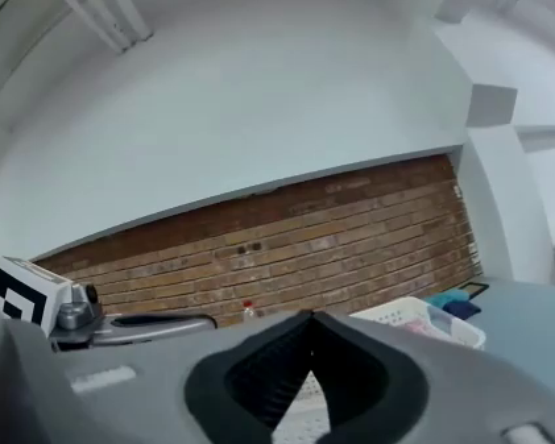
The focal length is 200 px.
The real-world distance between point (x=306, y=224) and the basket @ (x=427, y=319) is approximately 608 millimetres.
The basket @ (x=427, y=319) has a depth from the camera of 311 millimetres.
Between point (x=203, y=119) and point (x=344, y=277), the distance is 947 millimetres.
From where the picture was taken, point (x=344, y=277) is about 813 millimetres away.
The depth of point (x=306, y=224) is 863 millimetres.
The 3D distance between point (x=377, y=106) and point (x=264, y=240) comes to 797 millimetres.
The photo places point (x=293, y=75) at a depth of 810 millimetres.
